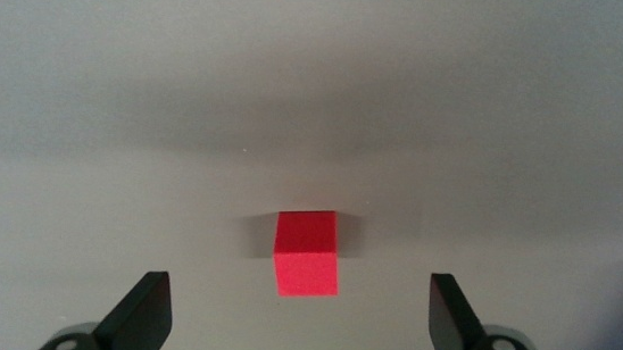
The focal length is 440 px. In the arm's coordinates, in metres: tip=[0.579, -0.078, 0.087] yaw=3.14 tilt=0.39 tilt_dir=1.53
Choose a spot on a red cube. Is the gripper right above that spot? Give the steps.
Red cube: at (306, 240)
Where the gripper would land: (311, 169)
Error right in the image: about -0.004 m
Error up in the image: about -0.032 m
Image right, in the arm's axes = (cos(yaw), sin(yaw)) = (cos(3.14), sin(3.14)) = (-1.000, 0.002)
Image up, in the arm's axes = (-sin(yaw), cos(yaw)) = (-0.002, -1.000)
Move = error right * image right + error up * image up = -0.004 * (-1.000, 0.002) + (-0.032) * (-0.002, -1.000) = (0.004, 0.032) m
Target = tip + move = (0.579, -0.078) + (0.004, 0.032) = (0.583, -0.046) m
Length of the move = sqrt(0.004^2 + 0.032^2) = 0.032 m
Lined up (within 0.02 m)? 0.032 >= 0.02, so no
